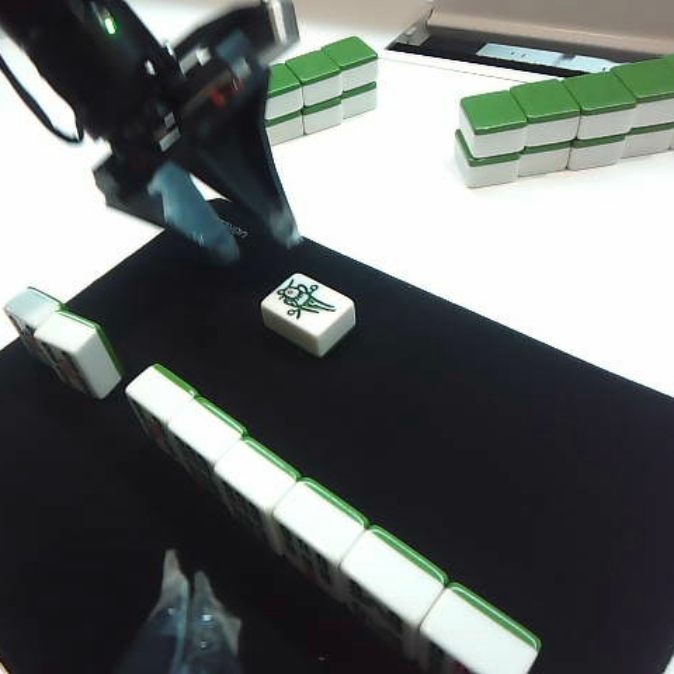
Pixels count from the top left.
In this wrist-cam shot, is the hand cards near (277, 513) on the left or the right side of the fingers?
Answer: right
Is the mahjong tile near (308, 312) left or right of the robot hand?
Answer: right
